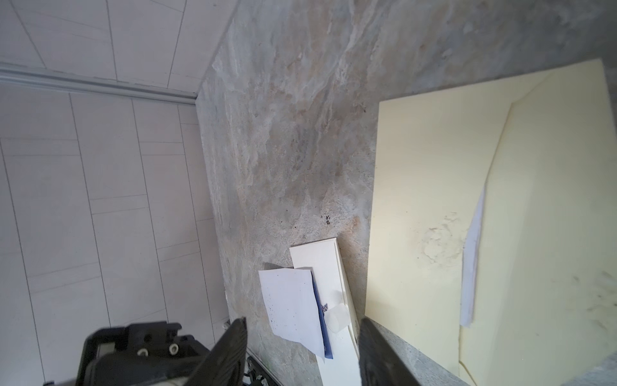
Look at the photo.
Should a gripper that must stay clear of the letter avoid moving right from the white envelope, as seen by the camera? Yes
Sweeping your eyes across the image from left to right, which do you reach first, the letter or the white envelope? The white envelope
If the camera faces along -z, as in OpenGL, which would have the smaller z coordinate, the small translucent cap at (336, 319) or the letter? The small translucent cap
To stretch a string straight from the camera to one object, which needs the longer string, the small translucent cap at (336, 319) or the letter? The small translucent cap
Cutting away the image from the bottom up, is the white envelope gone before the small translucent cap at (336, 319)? No
